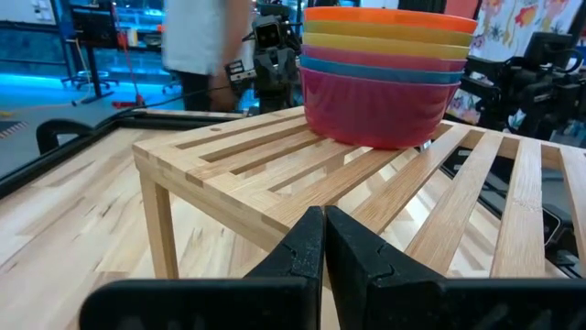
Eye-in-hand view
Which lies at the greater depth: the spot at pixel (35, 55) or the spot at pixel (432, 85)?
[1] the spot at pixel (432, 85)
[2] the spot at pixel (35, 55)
[2] the spot at pixel (35, 55)
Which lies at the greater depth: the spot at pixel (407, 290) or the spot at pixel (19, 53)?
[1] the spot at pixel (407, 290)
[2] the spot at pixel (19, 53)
[2] the spot at pixel (19, 53)
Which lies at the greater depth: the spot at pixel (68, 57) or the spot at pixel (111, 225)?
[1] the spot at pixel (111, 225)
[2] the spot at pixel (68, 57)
[2] the spot at pixel (68, 57)
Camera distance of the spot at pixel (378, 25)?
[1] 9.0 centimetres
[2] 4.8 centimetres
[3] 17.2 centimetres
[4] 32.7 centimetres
[3] 17.2 centimetres
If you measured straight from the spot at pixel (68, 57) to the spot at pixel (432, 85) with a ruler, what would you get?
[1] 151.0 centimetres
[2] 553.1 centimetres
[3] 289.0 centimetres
[2] 553.1 centimetres
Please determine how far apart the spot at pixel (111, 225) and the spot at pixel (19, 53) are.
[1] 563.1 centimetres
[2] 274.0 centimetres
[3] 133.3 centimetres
[1] 563.1 centimetres
